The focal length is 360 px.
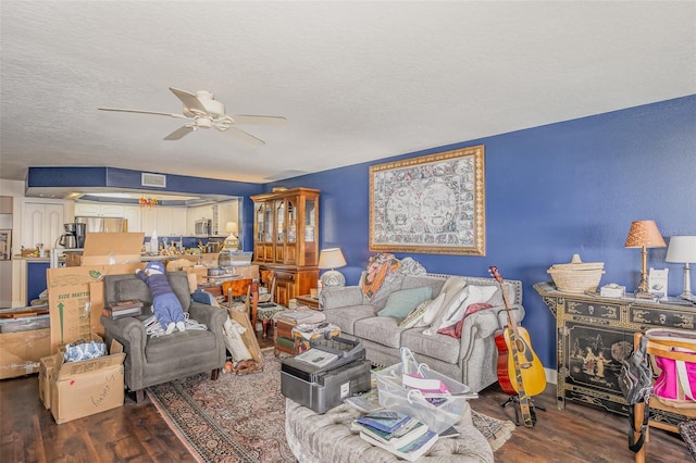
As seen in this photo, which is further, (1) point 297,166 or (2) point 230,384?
(1) point 297,166

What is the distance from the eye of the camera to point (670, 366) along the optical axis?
201cm

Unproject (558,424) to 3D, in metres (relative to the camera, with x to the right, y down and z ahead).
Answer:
(1.49, 1.37, 2.54)

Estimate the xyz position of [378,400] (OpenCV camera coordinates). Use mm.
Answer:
(156, 850, 1799)

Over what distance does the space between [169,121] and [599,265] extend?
3805mm

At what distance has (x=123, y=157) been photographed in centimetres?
467

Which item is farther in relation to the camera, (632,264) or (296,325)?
(296,325)

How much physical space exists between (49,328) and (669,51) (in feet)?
17.3

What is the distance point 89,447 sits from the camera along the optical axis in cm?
225

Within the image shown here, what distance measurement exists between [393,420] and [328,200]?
4390mm

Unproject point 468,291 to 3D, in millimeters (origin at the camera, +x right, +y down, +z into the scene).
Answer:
(1048, 526, 3121)

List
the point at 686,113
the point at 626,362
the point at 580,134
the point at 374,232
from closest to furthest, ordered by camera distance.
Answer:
the point at 626,362 < the point at 686,113 < the point at 580,134 < the point at 374,232

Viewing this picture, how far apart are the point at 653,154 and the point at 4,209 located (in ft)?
30.9

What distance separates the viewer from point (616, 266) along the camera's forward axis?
2957mm

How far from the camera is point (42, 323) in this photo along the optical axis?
11.3 ft

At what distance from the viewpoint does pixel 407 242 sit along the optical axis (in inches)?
176

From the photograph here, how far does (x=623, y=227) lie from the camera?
9.61ft

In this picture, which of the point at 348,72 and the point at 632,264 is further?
the point at 632,264

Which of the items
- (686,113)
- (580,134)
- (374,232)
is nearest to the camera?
(686,113)

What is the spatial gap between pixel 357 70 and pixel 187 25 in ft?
3.19

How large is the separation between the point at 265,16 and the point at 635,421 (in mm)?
2947

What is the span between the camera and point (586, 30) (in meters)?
1.81

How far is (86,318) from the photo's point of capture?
337 cm
